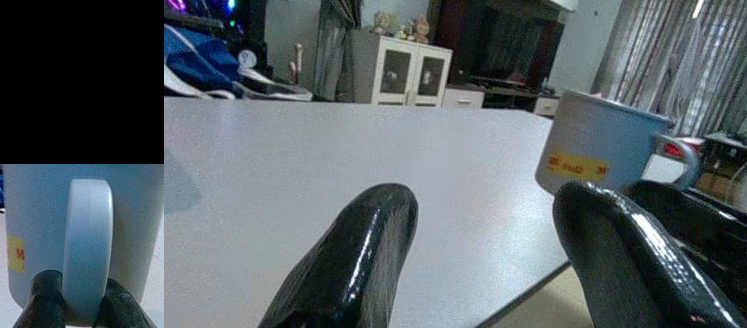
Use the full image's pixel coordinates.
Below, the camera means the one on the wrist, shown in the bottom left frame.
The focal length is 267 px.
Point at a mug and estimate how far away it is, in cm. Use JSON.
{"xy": [83, 214], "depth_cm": 8.1}
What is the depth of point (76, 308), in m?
0.083
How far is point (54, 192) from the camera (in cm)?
10.3
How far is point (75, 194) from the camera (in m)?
0.086
